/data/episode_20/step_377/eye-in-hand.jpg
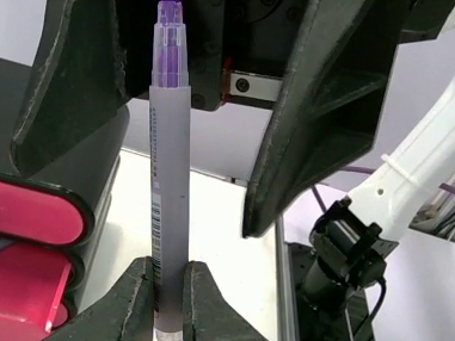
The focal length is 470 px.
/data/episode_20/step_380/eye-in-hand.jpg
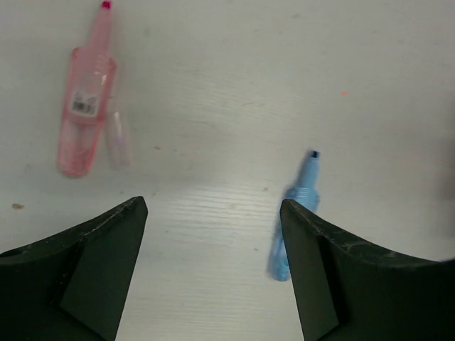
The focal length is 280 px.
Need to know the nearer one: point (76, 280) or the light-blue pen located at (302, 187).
point (76, 280)
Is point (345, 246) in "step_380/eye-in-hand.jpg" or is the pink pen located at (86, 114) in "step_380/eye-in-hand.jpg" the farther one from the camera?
pink pen located at (86, 114) in "step_380/eye-in-hand.jpg"
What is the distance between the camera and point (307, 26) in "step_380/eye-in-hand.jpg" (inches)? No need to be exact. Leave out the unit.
9
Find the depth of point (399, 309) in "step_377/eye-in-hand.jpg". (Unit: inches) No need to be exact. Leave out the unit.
26
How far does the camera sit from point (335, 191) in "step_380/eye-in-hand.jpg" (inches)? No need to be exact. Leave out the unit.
10
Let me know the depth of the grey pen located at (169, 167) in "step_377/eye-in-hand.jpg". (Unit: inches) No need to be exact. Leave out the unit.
5
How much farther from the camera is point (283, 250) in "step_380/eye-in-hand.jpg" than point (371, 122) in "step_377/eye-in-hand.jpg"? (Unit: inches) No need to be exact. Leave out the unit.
3
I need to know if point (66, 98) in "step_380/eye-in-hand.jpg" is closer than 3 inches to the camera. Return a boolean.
false
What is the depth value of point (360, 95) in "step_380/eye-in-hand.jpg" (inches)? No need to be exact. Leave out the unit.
9
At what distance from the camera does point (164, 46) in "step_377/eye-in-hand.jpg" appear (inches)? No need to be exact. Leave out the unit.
5
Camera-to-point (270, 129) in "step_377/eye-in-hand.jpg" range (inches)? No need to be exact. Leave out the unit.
5
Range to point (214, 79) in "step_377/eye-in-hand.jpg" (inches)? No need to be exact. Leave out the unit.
8
